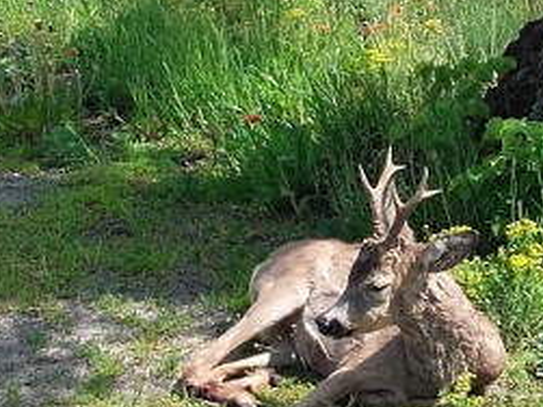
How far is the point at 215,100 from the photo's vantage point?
30.2ft

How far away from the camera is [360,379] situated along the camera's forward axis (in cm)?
613

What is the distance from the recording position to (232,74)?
9312mm

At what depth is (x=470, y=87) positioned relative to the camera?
25.2 ft

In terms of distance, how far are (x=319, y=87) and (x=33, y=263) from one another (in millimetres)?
1788

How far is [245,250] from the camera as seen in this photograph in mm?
7664

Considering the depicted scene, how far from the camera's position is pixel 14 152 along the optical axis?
9.09 meters

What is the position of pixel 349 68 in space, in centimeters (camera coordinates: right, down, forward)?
(38, -66, 847)

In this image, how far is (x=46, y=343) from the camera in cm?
680

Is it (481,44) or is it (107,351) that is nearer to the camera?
(107,351)

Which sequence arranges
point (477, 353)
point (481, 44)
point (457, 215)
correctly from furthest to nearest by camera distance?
point (481, 44) > point (457, 215) > point (477, 353)

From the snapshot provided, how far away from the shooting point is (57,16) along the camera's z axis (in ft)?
34.3

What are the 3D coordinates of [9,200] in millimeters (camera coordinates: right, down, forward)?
(-1291, -18, 8418)

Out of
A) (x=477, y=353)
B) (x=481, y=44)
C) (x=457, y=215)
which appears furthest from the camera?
(x=481, y=44)

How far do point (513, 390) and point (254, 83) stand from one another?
342 centimetres

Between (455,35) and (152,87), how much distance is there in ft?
5.45

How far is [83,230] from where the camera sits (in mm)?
8009

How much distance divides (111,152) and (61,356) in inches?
97.2

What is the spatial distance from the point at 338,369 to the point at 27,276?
6.01ft

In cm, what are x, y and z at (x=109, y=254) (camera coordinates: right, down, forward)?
(-73, 23, 766)

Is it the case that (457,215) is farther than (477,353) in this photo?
Yes

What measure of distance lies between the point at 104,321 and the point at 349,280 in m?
1.25

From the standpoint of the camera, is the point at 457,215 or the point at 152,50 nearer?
the point at 457,215
